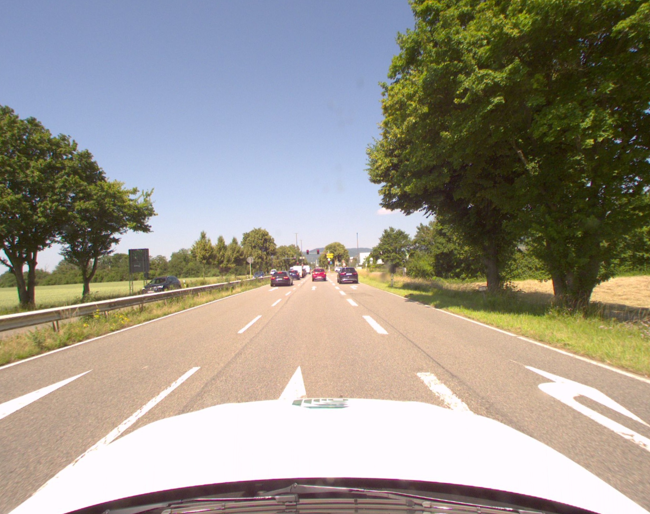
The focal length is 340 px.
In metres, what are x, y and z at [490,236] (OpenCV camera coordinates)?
(8.36, -0.99, 17.76)

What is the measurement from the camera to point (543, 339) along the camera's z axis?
6831 millimetres

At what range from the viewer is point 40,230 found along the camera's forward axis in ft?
78.0

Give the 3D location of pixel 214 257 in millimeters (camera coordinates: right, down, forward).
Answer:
(-20828, 140, 64401)

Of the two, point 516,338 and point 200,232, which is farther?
point 200,232

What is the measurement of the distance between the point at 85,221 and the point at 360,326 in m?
23.0

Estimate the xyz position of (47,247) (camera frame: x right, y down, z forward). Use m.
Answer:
(-22.56, -0.72, 27.36)

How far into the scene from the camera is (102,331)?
27.3ft

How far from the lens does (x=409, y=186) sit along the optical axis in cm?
1189

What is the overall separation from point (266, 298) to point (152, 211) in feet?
61.3

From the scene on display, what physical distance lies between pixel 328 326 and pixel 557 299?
256 inches

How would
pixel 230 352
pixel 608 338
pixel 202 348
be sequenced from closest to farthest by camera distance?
pixel 230 352 → pixel 202 348 → pixel 608 338

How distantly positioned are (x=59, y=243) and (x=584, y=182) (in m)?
31.5

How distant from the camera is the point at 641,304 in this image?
17605mm

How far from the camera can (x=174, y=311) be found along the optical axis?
41.8 feet

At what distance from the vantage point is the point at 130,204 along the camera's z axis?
29.1 m

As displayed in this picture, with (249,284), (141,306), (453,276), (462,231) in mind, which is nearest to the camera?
(141,306)

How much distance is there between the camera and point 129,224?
2734cm

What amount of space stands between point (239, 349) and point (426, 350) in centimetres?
345

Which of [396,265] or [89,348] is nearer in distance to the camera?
[89,348]

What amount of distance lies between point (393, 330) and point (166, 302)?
395 inches

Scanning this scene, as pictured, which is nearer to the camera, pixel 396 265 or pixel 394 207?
pixel 394 207

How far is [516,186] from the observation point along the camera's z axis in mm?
10767
